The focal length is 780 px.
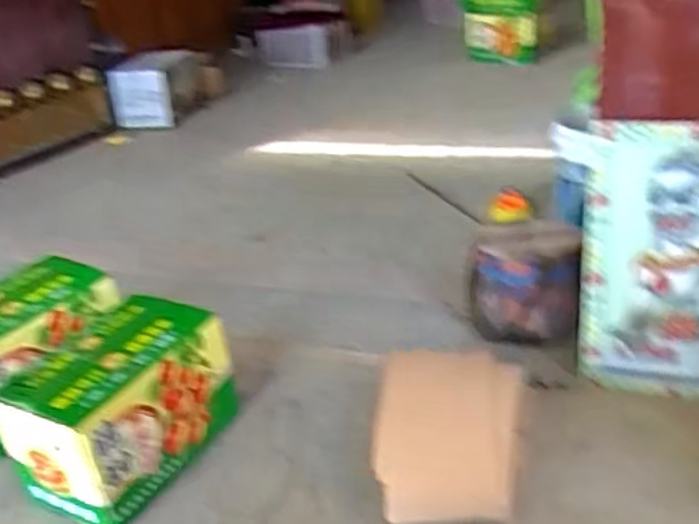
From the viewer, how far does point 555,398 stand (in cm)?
149.9

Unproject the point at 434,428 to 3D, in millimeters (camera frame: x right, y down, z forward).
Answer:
(152, 296, 1383)

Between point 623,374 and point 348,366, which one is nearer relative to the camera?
point 623,374

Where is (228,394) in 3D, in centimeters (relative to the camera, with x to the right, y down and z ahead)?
(-24.2, 26.5, 155.6)

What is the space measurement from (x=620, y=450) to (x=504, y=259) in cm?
46.9

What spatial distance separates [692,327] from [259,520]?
863mm

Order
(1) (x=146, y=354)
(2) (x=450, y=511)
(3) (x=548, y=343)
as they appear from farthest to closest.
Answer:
1. (3) (x=548, y=343)
2. (1) (x=146, y=354)
3. (2) (x=450, y=511)

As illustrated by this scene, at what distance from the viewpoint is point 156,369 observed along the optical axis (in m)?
1.424

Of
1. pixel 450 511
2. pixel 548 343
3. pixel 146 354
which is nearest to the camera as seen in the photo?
pixel 450 511

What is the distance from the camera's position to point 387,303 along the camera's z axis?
1.905 m

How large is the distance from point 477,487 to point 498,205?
1076 millimetres

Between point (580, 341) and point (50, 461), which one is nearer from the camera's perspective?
point (50, 461)

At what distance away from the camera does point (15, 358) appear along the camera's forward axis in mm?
1583

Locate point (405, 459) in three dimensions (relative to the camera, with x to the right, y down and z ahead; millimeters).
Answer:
(97, 343, 1351)

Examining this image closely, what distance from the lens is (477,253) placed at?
1685 mm

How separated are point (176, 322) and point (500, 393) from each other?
0.628 metres

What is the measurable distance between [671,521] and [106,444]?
0.943 metres

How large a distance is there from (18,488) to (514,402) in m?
0.964

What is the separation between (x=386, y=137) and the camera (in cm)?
285.1

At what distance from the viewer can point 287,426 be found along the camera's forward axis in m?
1.548

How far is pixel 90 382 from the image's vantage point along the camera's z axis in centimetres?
138.1

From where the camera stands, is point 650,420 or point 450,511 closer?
point 450,511

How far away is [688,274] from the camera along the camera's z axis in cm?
138.7
